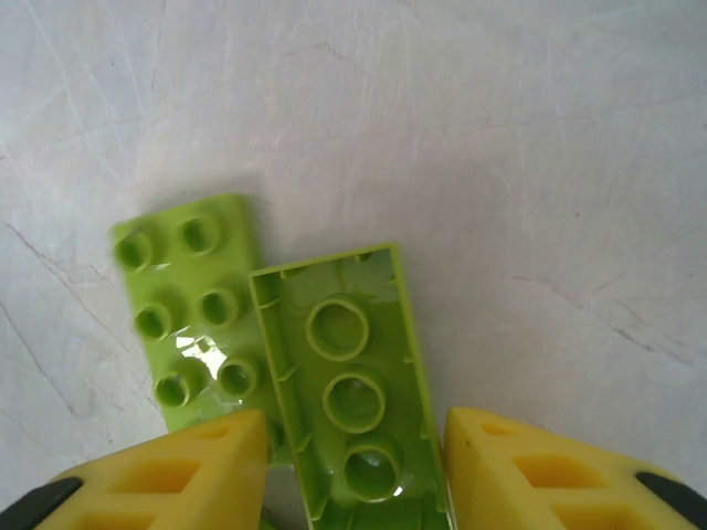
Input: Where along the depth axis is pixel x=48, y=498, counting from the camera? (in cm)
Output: Somewhere near 6 cm.
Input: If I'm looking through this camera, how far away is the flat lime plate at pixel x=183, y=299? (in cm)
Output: Its depth is about 10 cm.
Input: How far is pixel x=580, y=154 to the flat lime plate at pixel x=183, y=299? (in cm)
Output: Roughly 9 cm in a straight line.
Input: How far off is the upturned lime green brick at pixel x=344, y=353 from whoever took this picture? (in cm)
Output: Close to 9 cm.
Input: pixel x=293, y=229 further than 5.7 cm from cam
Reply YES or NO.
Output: YES
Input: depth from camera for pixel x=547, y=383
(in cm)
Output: Somewhere near 10 cm.
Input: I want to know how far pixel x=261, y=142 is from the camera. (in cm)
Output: Approximately 10 cm.
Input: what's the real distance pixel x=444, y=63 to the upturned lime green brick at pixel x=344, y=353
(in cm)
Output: 6 cm or so.
